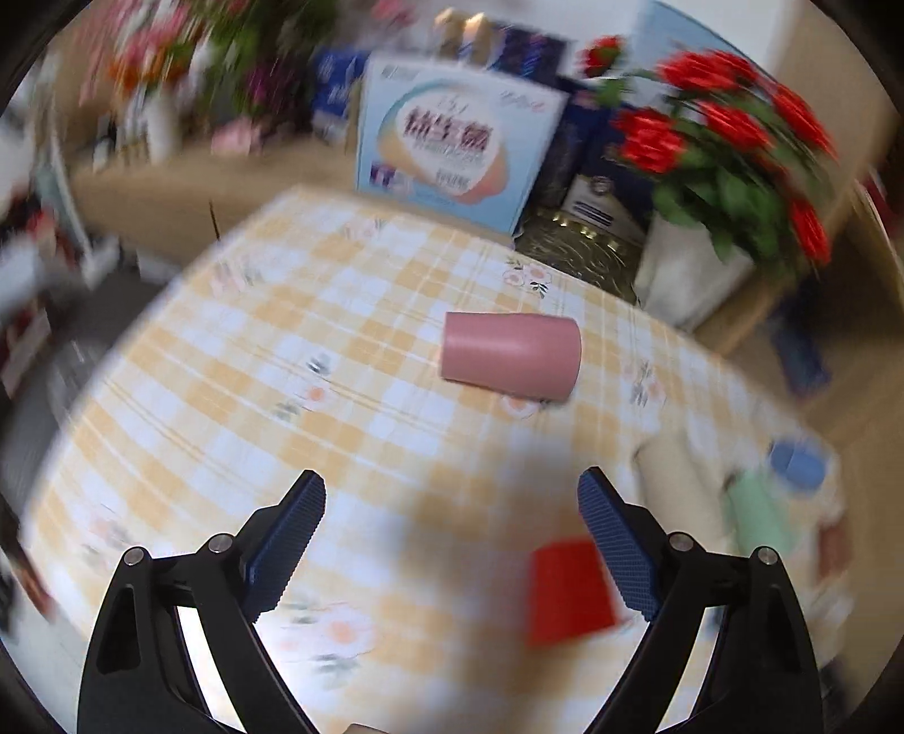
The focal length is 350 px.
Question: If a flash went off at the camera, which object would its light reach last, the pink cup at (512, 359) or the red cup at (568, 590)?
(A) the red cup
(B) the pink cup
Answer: B

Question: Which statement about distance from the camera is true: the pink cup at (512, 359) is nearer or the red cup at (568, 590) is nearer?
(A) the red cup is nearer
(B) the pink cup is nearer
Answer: A

